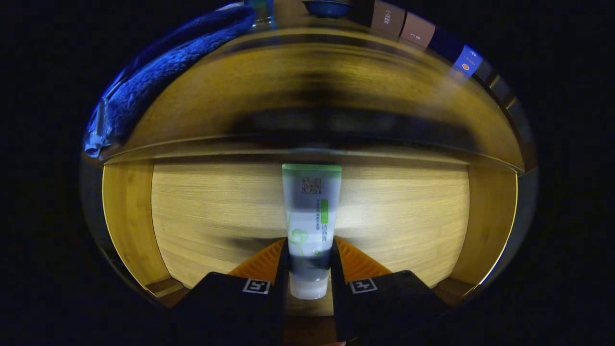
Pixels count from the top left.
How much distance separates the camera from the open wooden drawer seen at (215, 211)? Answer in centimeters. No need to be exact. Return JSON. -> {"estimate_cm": 15}
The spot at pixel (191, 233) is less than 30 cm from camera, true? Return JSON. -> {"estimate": true}
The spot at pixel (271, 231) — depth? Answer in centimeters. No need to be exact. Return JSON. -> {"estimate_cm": 15}
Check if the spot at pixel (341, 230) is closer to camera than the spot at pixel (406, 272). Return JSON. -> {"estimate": false}
